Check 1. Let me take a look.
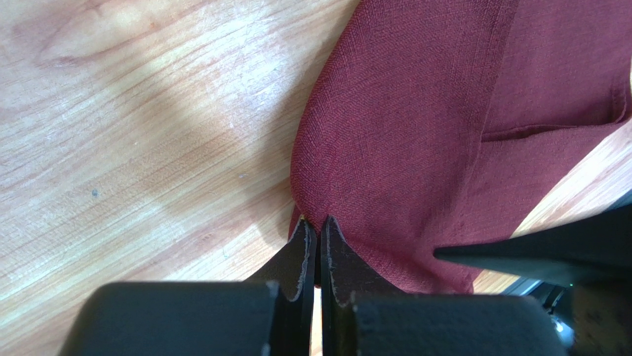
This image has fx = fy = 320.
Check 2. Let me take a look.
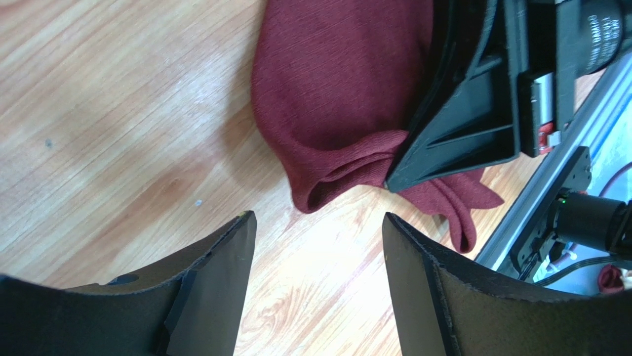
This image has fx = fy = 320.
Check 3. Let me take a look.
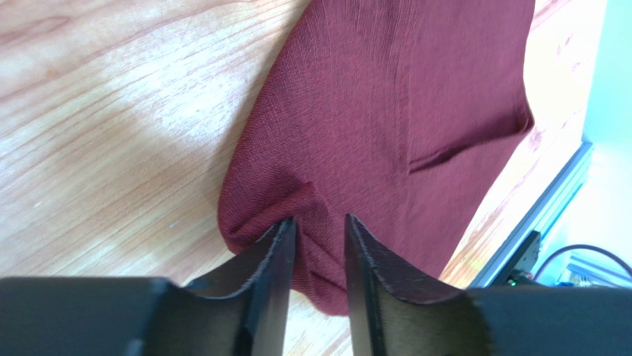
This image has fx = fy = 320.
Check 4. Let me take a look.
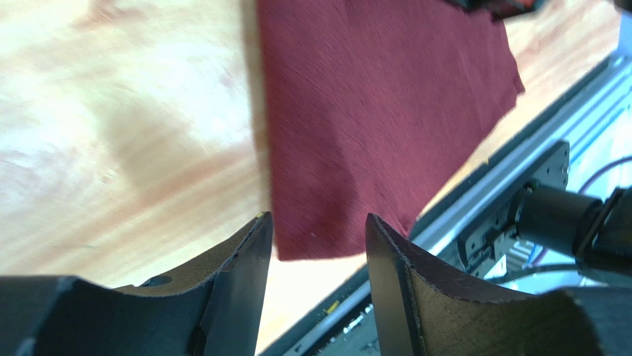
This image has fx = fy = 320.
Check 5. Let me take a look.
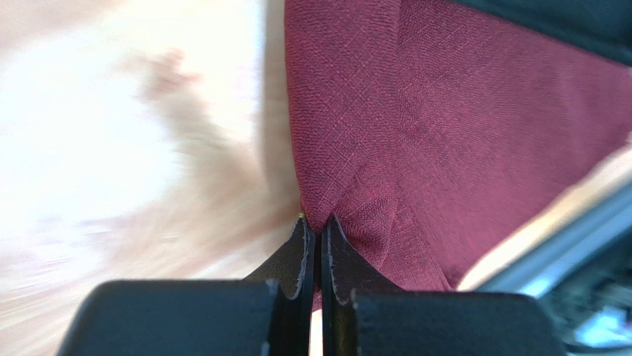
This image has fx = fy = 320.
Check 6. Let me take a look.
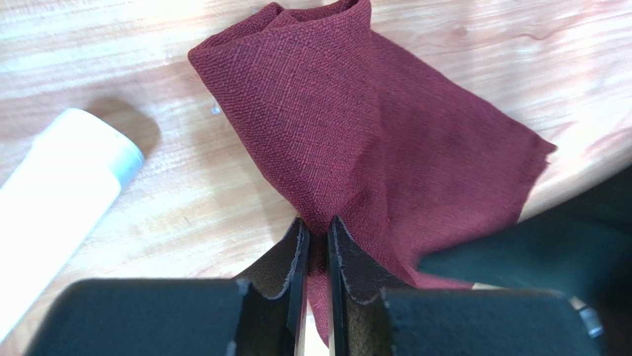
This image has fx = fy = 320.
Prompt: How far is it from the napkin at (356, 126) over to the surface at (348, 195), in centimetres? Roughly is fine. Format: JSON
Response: {"result_cm": 3}

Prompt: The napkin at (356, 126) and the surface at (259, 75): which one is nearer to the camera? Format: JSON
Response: {"result": "surface at (259, 75)"}

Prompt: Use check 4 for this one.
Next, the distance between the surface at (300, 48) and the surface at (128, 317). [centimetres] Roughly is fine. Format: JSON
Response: {"result_cm": 16}

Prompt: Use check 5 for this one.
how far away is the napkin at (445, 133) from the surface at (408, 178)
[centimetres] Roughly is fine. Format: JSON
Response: {"result_cm": 3}

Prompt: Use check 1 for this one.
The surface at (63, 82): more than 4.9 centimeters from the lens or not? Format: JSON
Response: {"result": true}

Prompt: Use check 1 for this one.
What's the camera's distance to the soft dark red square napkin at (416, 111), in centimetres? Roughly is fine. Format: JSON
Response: {"result_cm": 17}

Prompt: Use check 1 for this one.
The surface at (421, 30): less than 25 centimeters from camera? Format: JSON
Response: {"result": true}

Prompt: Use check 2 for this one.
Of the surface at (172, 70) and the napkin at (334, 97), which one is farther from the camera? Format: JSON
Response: {"result": "napkin at (334, 97)"}

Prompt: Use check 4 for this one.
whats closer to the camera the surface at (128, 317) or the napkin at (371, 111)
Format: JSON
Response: {"result": "surface at (128, 317)"}

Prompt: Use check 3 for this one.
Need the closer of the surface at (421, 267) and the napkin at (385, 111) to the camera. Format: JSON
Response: {"result": "napkin at (385, 111)"}

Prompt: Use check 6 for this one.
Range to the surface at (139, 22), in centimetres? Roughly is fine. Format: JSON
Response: {"result_cm": 12}

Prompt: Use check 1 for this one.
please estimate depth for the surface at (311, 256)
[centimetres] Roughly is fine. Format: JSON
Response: {"result_cm": 10}

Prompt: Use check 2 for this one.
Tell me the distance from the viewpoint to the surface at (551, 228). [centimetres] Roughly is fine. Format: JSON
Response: {"result_cm": 40}

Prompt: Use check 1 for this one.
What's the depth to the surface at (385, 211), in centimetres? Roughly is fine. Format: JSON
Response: {"result_cm": 19}

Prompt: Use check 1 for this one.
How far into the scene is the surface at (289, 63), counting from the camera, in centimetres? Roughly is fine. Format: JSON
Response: {"result_cm": 13}

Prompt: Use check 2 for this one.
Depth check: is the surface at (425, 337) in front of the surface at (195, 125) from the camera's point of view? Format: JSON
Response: {"result": true}

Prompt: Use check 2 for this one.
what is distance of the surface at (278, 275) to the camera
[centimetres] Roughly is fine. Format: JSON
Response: {"result_cm": 20}

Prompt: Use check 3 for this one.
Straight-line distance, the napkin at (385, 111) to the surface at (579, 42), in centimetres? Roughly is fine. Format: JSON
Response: {"result_cm": 33}

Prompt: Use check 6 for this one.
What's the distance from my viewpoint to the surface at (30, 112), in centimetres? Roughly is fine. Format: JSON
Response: {"result_cm": 12}

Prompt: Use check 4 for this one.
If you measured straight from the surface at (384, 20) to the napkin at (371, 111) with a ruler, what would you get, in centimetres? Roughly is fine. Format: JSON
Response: {"result_cm": 6}

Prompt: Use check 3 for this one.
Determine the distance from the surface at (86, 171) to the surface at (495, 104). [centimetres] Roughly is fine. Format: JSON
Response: {"result_cm": 29}

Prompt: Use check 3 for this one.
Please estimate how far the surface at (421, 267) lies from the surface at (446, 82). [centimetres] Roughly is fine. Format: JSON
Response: {"result_cm": 15}

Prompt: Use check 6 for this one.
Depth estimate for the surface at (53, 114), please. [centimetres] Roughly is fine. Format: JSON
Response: {"result_cm": 12}

